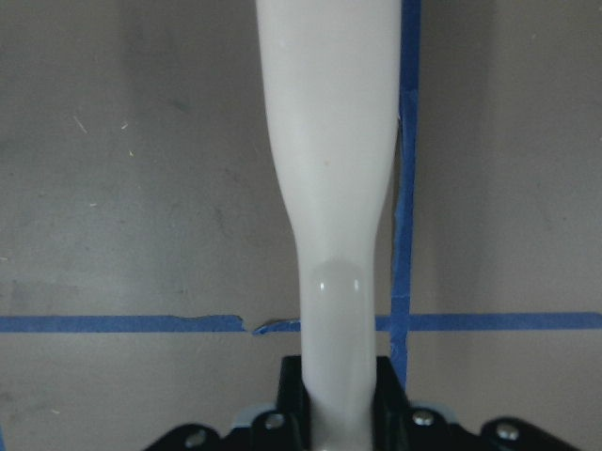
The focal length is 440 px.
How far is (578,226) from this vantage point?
21.6 centimetres

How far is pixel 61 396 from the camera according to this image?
0.824ft

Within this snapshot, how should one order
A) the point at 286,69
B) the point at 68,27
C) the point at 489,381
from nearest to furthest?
the point at 286,69, the point at 68,27, the point at 489,381

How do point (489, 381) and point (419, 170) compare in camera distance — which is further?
point (489, 381)

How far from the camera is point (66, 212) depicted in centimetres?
22.3

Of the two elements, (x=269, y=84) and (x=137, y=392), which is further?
(x=137, y=392)

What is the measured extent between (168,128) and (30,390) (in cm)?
17.4

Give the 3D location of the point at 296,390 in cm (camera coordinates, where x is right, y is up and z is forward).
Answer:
(-0.2, -5.0, 13.3)

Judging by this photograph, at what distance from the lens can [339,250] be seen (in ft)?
0.43

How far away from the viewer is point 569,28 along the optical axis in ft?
0.64

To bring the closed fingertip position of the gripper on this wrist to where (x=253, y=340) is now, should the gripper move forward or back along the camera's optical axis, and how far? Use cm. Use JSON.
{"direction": "forward", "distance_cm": 7.8}

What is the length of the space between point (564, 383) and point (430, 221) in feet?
0.40

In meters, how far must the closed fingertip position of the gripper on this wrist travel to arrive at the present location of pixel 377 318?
0.08

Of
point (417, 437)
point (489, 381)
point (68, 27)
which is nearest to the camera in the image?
point (417, 437)

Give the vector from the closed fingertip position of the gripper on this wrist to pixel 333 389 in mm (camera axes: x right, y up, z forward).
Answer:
(-3, 8, -28)

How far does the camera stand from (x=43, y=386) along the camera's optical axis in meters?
0.25

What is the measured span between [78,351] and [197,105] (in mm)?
152

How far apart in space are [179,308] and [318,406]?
0.406 feet

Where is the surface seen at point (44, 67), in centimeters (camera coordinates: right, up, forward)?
(-12.1, 7.6, 20.5)

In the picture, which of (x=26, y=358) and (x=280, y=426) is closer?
(x=280, y=426)

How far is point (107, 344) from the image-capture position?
241 mm

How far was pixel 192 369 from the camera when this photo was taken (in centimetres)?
24.4

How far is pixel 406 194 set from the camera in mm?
214

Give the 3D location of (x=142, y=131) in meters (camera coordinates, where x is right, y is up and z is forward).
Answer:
(-0.077, 0.047, 0.211)

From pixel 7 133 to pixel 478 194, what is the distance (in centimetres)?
23.3

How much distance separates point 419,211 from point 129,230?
14.7 cm

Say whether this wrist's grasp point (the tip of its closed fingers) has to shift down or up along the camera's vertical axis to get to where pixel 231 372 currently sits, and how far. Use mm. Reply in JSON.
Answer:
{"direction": "down", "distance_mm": 24}
